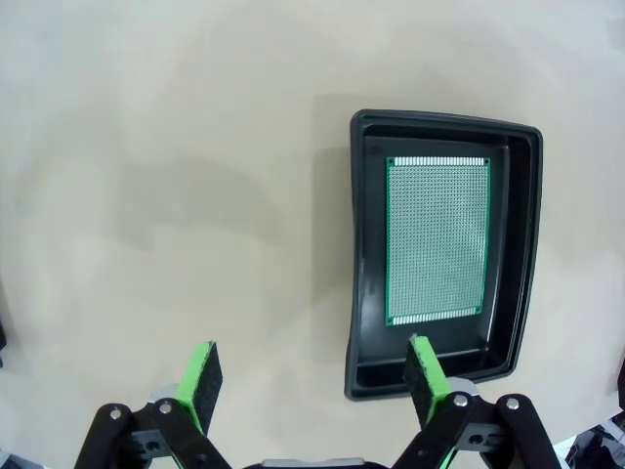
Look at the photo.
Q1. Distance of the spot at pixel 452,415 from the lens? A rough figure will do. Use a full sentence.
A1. The spot at pixel 452,415 is at a depth of 9 centimetres.

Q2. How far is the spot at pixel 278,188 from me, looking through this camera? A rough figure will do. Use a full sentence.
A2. The z-distance from the camera to the spot at pixel 278,188 is 23 centimetres.

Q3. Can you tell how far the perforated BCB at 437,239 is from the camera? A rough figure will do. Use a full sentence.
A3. In camera coordinates, the perforated BCB at 437,239 has a depth of 24 centimetres.

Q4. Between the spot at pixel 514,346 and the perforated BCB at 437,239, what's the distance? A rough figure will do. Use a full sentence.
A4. The spot at pixel 514,346 and the perforated BCB at 437,239 sit about 11 centimetres from each other.

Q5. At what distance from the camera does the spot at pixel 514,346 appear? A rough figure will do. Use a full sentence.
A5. The distance between the camera and the spot at pixel 514,346 comes out to 23 centimetres.

